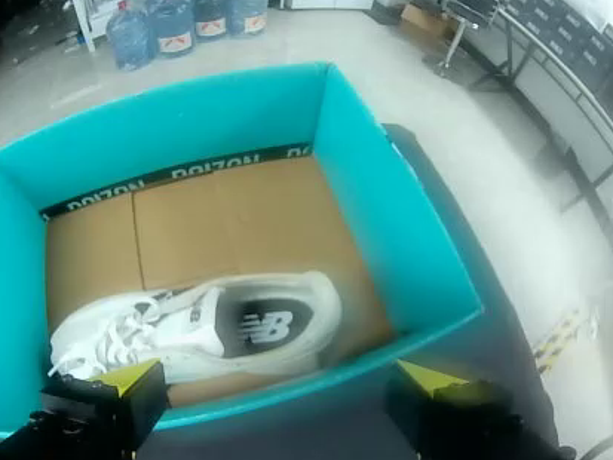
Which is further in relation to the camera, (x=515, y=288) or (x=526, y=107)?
(x=526, y=107)

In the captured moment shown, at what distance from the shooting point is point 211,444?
0.252 m

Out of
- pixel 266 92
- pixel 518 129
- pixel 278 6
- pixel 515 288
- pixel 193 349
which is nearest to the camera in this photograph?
pixel 193 349

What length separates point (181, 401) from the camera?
0.259m

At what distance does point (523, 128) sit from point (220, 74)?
2.577m

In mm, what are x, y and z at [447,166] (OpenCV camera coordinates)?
(778, -354, 1583)

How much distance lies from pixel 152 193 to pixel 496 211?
168.5 centimetres

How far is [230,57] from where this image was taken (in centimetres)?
179.2

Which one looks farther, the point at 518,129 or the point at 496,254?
the point at 518,129

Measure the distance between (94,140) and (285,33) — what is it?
87.64 inches

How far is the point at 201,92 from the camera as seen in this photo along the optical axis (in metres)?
0.283

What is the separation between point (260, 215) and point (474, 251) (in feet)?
0.993

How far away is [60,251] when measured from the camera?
12.21 inches

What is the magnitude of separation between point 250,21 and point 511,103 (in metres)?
2.195

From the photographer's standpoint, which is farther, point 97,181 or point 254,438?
point 97,181

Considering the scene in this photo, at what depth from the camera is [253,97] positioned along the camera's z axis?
31.3cm

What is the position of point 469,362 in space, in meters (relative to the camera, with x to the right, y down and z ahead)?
(0.209, 0.162, 0.331)

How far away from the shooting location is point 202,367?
20.1 cm

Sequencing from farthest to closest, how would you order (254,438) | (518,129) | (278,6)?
(278,6)
(518,129)
(254,438)

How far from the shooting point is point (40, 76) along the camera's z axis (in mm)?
1616

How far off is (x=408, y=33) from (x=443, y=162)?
154.1 cm

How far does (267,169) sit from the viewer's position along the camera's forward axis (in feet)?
1.337

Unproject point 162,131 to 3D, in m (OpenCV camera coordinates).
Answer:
(-0.155, -0.111, 0.306)
